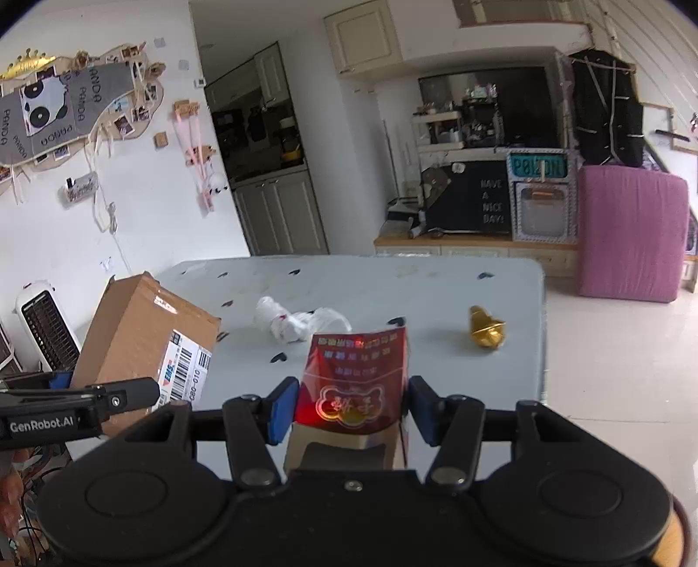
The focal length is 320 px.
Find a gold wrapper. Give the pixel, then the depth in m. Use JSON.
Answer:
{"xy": [485, 334], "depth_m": 0.367}

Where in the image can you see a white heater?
(44, 327)

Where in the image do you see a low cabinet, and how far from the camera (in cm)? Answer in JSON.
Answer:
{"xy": [463, 247], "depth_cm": 205.0}

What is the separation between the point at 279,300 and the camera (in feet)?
2.01

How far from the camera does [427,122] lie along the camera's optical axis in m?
1.88

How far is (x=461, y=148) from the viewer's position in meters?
1.81

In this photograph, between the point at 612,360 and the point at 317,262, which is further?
the point at 612,360

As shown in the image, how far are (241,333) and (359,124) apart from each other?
2025 mm

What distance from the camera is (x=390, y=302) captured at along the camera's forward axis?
1.690ft

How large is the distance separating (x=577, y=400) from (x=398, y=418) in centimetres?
130.9

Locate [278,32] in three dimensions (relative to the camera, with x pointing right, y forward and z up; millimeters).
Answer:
(-558, 1663, 1918)

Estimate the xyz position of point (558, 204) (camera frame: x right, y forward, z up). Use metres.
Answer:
(1.184, 1.587, 0.576)

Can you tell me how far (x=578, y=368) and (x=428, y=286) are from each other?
109.9 cm

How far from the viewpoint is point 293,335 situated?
1.453 feet

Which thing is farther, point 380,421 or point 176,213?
point 176,213

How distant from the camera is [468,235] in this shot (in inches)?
81.18

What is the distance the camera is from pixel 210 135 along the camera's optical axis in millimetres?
1182

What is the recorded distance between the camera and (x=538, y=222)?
5.632 feet

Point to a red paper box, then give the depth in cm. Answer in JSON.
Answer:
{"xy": [360, 384], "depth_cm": 12.1}

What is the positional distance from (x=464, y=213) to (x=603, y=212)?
929mm

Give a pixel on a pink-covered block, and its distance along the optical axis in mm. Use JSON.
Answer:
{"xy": [628, 231], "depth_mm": 1261}

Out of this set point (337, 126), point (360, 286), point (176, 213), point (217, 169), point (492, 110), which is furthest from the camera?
point (337, 126)
